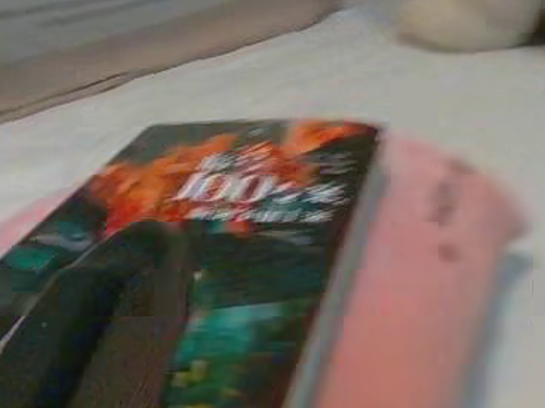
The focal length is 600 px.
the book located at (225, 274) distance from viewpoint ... 23.2cm
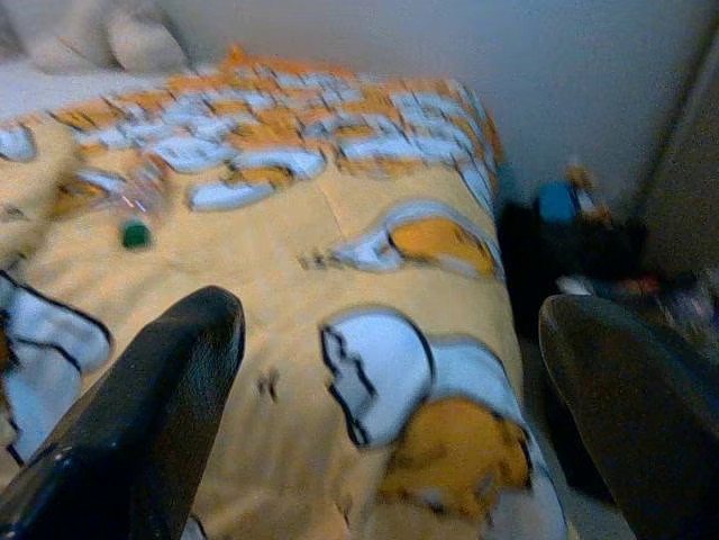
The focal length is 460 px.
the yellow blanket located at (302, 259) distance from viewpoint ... 47.6cm
